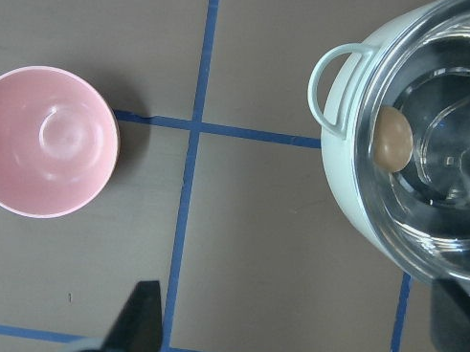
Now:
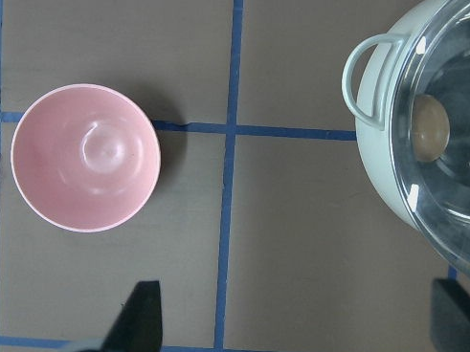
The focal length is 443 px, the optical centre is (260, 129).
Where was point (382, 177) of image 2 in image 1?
[342, 186]
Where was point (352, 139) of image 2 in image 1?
[317, 147]
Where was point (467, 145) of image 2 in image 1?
[429, 163]
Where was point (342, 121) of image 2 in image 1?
[308, 128]
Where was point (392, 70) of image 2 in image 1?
[360, 81]
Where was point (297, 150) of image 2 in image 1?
[260, 153]
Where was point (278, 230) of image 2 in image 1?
[234, 232]
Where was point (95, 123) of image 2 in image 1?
[55, 108]
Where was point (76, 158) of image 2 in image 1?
[33, 141]
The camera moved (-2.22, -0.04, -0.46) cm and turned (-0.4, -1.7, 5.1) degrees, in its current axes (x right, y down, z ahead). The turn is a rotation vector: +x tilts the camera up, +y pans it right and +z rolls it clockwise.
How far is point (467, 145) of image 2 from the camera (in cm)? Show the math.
Match in image 1: (429, 163)
Lens distortion: small
Corrected for the turn = (429, 163) rotated by (0.4, 1.7, -5.1) degrees = (446, 144)
Parallax in x = 446 - 467 = -21 px
Pixels from centre = 446 - 260 = 186 px
Depth = (focal length * move right - pixels from centre * move ahead) / parallax = (443 * (-2.22) - 186 * (-0.46)) / (-21) = (-983.46 - (-85.56)) / (-21) = -897.9 / (-21) = 42.8 cm
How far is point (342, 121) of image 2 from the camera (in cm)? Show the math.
Match in image 1: (308, 128)
Lens distortion: small
Corrected for the turn = (308, 128) rotated by (0.4, 1.7, -5.1) degrees = (321, 120)
Parallax in x = 321 - 342 = -21 px
Pixels from centre = 321 - 260 = 61 px
Depth = (focal length * move right - pixels from centre * move ahead) / parallax = (443 * (-2.22) - 61 * (-0.46)) / (-21) = (-983.46 - (-28.06)) / (-21) = -955.4 / (-21) = 45.5 cm
